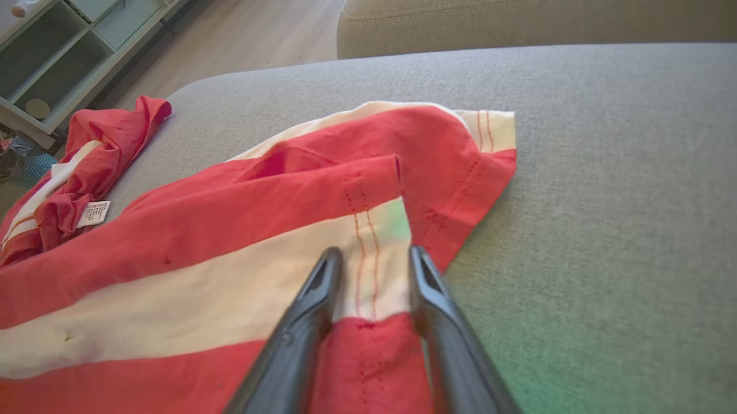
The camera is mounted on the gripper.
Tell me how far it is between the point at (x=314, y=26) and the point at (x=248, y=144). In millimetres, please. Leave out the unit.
1249
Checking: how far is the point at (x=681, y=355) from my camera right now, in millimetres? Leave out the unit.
103
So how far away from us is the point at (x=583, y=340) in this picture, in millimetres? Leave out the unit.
116
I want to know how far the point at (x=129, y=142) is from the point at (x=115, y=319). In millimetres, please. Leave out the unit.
273
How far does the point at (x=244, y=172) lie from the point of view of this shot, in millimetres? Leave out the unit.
175
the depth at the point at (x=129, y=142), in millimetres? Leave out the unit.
329
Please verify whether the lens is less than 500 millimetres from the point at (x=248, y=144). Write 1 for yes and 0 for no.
1
